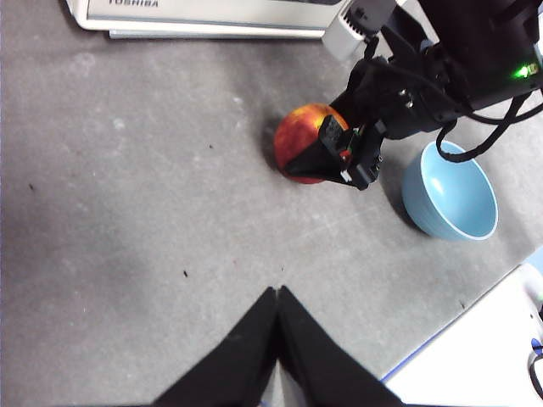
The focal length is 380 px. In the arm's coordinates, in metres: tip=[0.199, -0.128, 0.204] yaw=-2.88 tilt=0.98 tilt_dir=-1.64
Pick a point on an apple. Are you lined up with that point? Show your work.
Apple: pixel (301, 135)
Going straight down, the gripper lands at: (161, 375)
Offset right in the picture ≈ 0.084 m
Offset up in the picture ≈ 0.200 m
Picture right, in the arm's axes = (cos(yaw), sin(yaw)) = (cos(-2.88), sin(-2.88)) = (-0.966, -0.259)
Picture up, in the arm's axes = (-sin(yaw), cos(yaw)) = (0.259, -0.966)
Move = offset right × picture right + offset up × picture up = 0.084 × (-0.966, -0.259) + 0.200 × (0.259, -0.966) = (-0.029, -0.215) m
Goal = tip + move = (0.199, -0.128) + (-0.029, -0.215) = (0.170, -0.343) m
Distance to move = √((-0.029)² + (-0.215)²) = 0.217 m
Lined up (within 0.02 m)? 0.217 ≥ 0.02, so no
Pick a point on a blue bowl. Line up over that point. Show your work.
Blue bowl: pixel (450, 191)
Going straight down, the gripper lands at: (161, 375)
Offset right in the picture ≈ 0.325 m
Offset up in the picture ≈ 0.232 m
Picture right, in the arm's axes = (cos(yaw), sin(yaw)) = (cos(-2.88), sin(-2.88)) = (-0.966, -0.259)
Picture up, in the arm's axes = (-sin(yaw), cos(yaw)) = (0.259, -0.966)
Move = offset right × picture right + offset up × picture up = 0.325 × (-0.966, -0.259) + 0.232 × (0.259, -0.966) = (-0.254, -0.308) m
Goal = tip + move = (0.199, -0.128) + (-0.254, -0.308) = (-0.055, -0.436) m
Distance to move = √((-0.254)² + (-0.308)²) = 0.399 m
Lined up before the move (within 0.02 m)? 0.399 ≥ 0.02, so no
